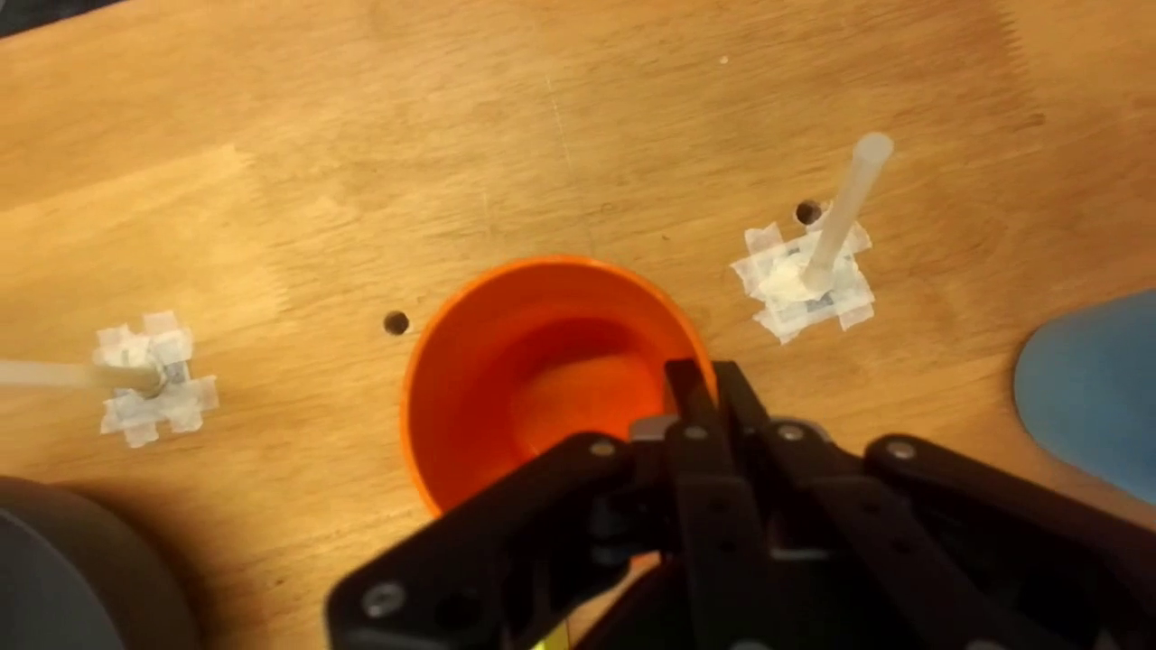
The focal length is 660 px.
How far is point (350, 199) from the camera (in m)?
0.255
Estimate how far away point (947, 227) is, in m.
0.241
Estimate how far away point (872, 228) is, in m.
0.243
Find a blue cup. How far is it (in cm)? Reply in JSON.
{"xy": [1093, 397], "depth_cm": 18.8}
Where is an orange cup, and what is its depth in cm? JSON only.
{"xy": [534, 361], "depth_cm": 21.5}
